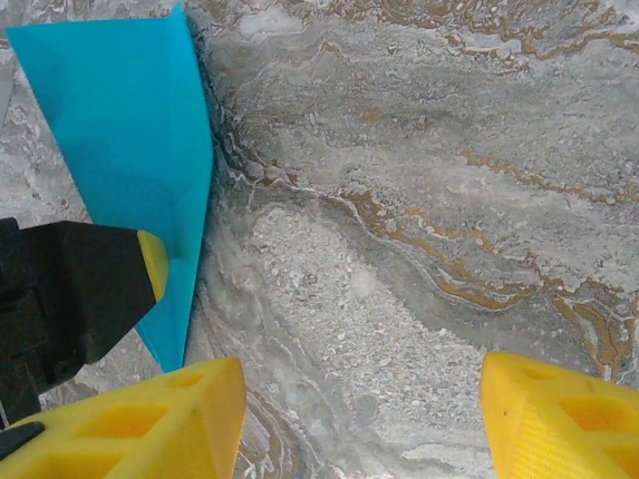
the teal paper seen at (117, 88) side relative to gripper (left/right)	Left.
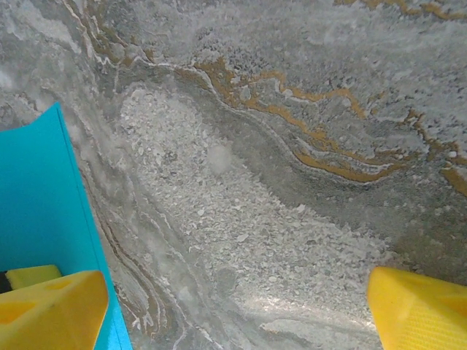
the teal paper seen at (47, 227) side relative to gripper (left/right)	Left.
